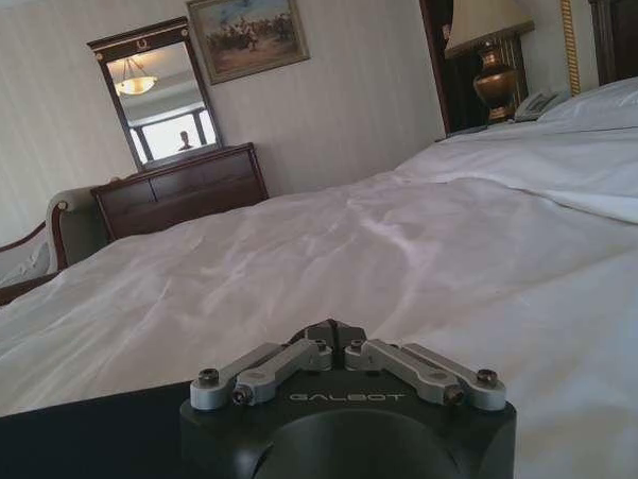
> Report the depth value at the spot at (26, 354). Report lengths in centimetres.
55.6 centimetres.
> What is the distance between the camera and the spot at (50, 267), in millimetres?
2614 millimetres.
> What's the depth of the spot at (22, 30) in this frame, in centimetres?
293.9 centimetres.
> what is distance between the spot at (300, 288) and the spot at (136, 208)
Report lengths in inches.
104.0 inches.
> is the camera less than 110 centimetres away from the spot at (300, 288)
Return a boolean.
True
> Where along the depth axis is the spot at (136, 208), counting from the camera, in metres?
2.848 metres.
